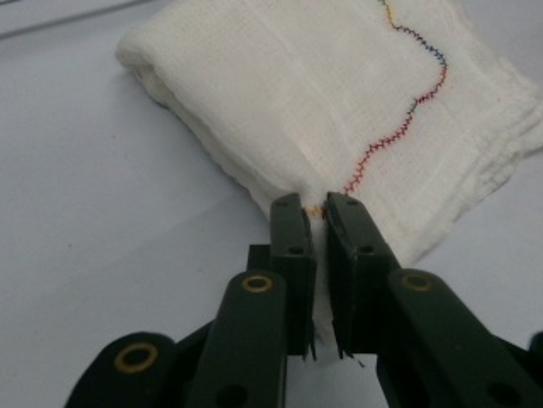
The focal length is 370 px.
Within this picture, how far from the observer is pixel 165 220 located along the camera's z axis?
0.399ft

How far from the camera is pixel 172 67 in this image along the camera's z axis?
0.109 meters

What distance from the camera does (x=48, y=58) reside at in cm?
14.5

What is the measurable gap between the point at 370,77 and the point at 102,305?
0.376 feet

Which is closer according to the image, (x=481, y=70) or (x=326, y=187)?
(x=326, y=187)

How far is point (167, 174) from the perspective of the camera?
0.129 metres

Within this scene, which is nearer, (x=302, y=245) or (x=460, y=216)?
(x=302, y=245)

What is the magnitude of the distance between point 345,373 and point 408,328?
55mm

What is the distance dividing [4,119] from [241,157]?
0.303ft

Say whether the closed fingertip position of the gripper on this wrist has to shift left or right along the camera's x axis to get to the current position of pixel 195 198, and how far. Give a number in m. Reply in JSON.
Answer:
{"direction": "left", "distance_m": 0.037}

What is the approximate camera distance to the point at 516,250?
0.134 metres

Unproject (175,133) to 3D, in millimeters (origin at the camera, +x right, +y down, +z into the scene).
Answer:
(-36, -26, 137)

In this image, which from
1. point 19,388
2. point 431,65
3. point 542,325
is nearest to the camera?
point 19,388

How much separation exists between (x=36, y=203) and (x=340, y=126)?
0.100 m

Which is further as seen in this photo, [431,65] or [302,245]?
[431,65]

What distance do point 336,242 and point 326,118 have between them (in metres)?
0.046

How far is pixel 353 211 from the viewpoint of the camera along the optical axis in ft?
0.290

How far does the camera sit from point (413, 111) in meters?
0.128

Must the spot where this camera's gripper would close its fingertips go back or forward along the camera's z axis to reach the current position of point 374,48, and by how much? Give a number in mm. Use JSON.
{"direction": "forward", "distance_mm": 26}

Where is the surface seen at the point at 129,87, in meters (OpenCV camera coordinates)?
(-0.055, -0.045, 0.144)

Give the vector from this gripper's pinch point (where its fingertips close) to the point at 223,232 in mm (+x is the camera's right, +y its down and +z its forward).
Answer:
(-27, 2, 9)

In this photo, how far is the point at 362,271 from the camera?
0.237ft

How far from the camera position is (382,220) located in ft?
0.343

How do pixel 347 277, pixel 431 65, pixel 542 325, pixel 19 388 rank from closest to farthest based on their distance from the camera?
pixel 347 277 < pixel 19 388 < pixel 542 325 < pixel 431 65

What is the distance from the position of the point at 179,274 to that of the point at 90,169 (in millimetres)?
49

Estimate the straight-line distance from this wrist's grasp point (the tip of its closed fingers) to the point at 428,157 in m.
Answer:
0.048

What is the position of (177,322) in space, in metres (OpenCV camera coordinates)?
(-0.028, 0.035, 0.108)
